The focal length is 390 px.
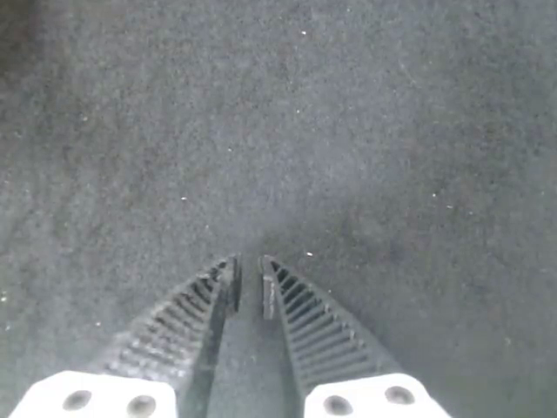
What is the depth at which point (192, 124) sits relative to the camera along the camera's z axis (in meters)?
0.14

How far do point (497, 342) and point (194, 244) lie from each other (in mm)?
114

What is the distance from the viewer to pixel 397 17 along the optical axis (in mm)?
147

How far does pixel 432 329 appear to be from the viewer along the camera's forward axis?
5.56 inches

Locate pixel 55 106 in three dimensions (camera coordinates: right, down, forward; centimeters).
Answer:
(-8.0, -3.6, 14.5)

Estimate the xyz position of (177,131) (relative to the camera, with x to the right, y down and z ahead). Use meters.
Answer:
(-0.035, -0.027, 0.144)

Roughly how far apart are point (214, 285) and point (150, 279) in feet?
0.14

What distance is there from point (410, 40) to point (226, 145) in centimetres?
7.8

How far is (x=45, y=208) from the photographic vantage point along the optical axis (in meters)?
0.14

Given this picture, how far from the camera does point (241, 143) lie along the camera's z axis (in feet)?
0.47

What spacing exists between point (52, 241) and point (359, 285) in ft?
0.36

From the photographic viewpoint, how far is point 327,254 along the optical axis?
142mm

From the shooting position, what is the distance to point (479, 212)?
0.14m

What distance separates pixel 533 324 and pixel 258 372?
3.92 inches

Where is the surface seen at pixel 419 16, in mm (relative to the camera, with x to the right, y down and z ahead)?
(54, -70, 147)

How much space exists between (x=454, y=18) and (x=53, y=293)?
17.7cm

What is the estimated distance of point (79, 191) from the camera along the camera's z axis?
0.467ft

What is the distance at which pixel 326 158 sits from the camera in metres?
0.14
